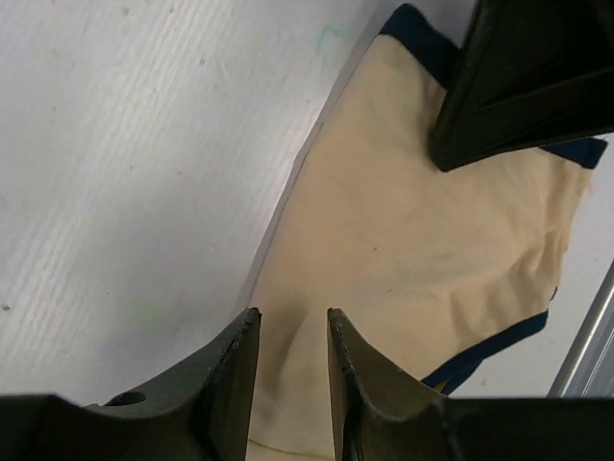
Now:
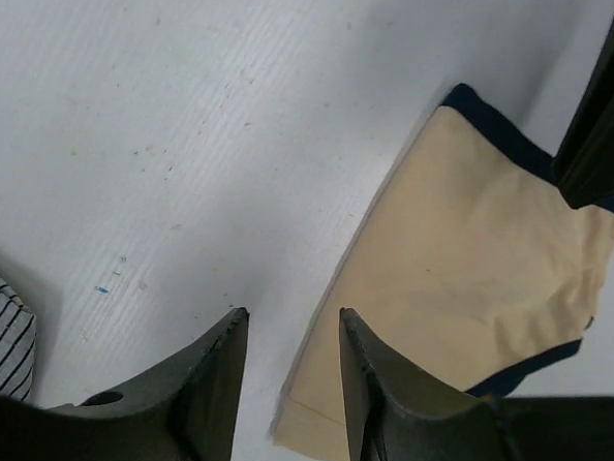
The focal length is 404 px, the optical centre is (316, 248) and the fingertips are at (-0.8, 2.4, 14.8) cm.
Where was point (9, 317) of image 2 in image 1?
out of view
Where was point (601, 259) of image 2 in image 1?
[565, 219]
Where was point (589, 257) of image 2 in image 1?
[553, 218]
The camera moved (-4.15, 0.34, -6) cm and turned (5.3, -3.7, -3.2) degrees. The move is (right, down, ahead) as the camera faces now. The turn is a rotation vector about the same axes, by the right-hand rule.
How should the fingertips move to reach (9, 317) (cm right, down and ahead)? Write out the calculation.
In image 1: out of view, so can't triangulate
Estimated depth ≈ 17.2 cm
Right of the camera ≈ -13.3 cm
Down from the camera ≈ 3.0 cm
From the fingertips = (right, down, depth) − fingertips = (-13.3, 3.0, 17.2) − (-0.8, 2.4, 14.8) = (-12.5, 0.6, 2.4) cm
If I closed now, would that point be between the fingertips? no
